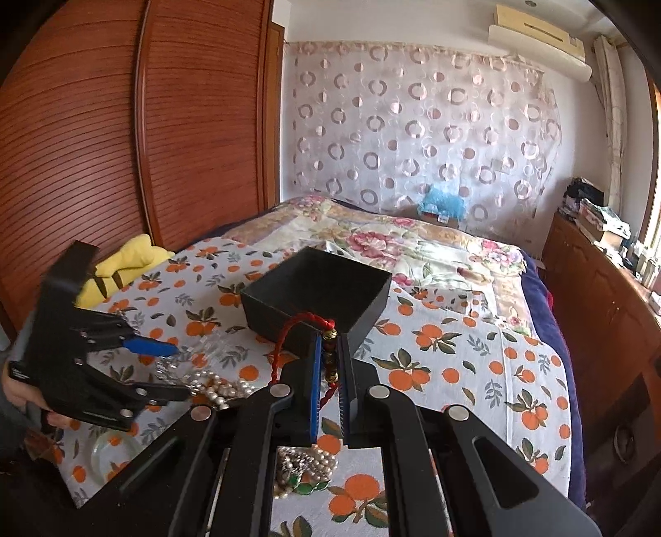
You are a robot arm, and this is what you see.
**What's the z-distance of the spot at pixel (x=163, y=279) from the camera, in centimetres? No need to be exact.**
about 37 cm

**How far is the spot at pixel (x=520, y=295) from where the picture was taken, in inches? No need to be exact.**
about 33 in

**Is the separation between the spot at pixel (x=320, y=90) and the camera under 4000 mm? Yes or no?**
yes

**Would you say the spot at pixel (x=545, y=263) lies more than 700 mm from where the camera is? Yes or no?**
yes

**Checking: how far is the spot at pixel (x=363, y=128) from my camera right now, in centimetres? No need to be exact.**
about 181 cm

